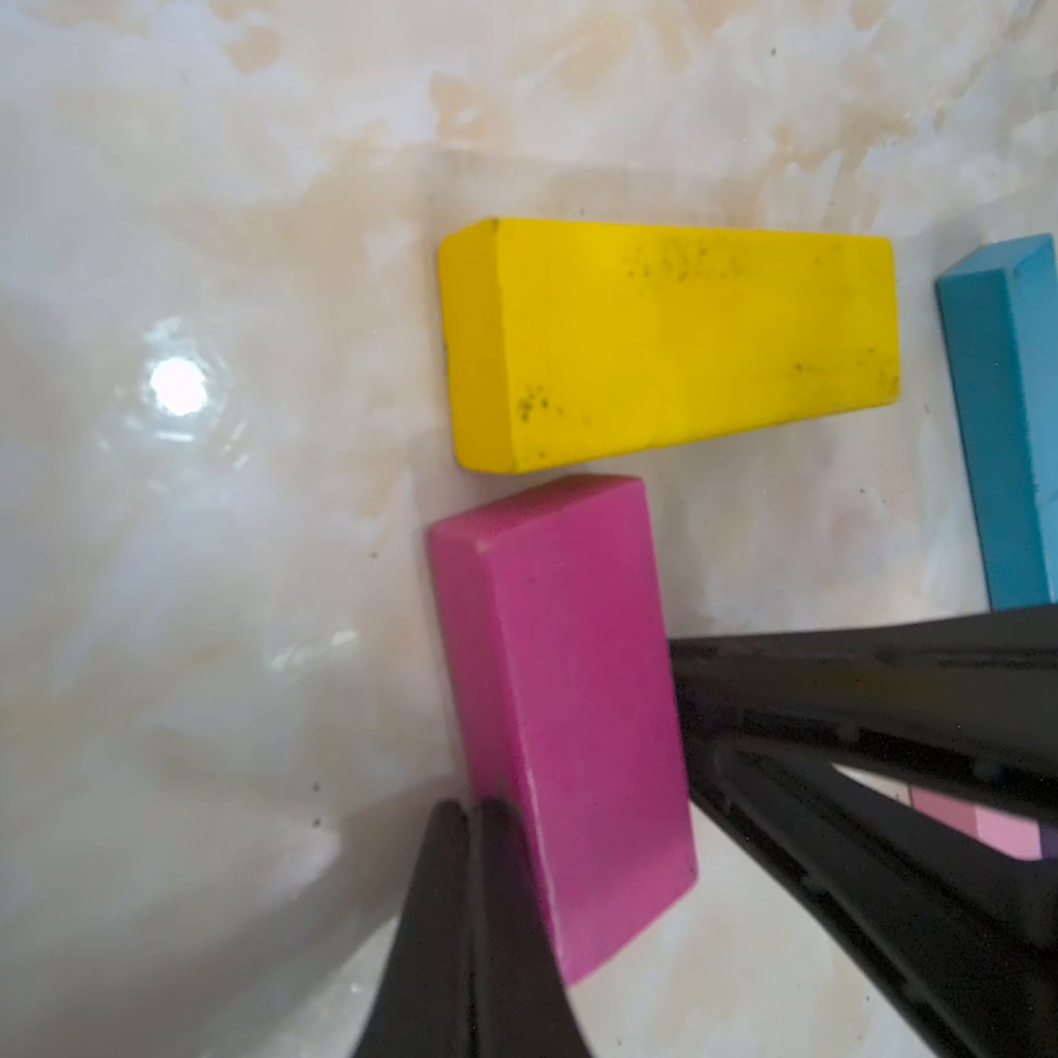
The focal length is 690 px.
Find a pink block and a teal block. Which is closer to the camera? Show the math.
Pink block: at (546, 575), depth ≈ 8.6 cm
Teal block: at (999, 300), depth ≈ 15.7 cm
Compare the depths: 8.6 < 15.7
Answer: pink block
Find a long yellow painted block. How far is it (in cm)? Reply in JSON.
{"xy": [628, 339], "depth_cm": 9.3}
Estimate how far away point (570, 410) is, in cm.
8.8
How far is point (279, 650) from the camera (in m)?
0.085
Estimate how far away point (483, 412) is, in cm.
8.9
